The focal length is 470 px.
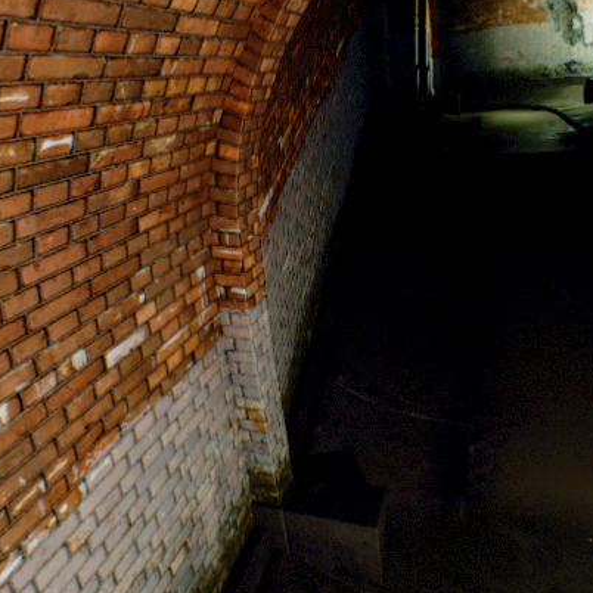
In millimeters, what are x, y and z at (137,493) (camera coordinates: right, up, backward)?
(-781, -956, -2596)

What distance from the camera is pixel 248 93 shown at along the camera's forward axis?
241 cm

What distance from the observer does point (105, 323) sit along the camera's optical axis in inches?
87.3

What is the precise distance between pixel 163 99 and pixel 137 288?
91 centimetres

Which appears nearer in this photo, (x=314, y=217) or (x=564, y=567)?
(x=564, y=567)

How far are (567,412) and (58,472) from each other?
13.1 ft

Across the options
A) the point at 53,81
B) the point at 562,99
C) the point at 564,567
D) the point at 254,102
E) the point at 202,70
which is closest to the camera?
the point at 53,81

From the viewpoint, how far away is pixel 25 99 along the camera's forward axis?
1.41 m

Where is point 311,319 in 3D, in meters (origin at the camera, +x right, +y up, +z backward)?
(0.17, -0.19, -4.77)

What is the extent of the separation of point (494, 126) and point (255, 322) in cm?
878

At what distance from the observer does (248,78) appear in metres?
2.37

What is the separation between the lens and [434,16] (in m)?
13.4

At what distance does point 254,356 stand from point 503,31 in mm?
14673

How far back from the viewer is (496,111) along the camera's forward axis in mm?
12513

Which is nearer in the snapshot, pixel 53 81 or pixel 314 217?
pixel 53 81

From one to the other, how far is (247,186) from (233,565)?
2596mm

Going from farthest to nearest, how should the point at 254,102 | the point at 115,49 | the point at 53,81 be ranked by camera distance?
the point at 254,102 → the point at 115,49 → the point at 53,81

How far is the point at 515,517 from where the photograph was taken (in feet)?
12.8

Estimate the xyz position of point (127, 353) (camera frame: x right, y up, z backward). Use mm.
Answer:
(-801, -250, -2393)

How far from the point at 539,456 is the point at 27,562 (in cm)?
371

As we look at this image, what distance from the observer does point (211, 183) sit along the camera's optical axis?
8.98 ft

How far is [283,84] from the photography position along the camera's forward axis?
3665mm

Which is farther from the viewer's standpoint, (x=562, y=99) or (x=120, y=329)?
(x=562, y=99)
